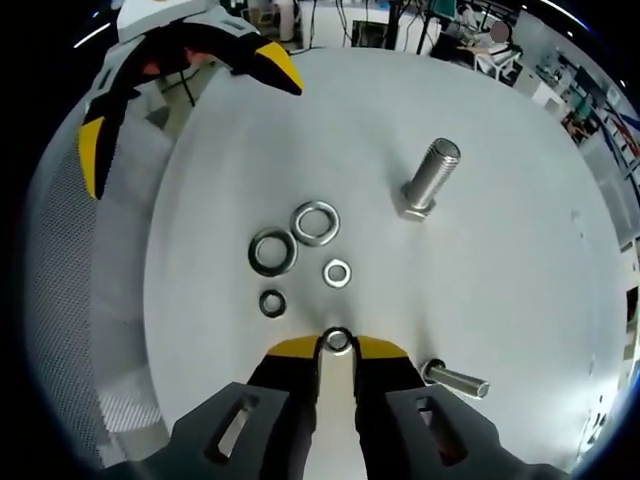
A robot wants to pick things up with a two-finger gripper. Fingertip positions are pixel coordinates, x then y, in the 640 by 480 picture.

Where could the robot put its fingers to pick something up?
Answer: [[391, 186], [460, 174]]

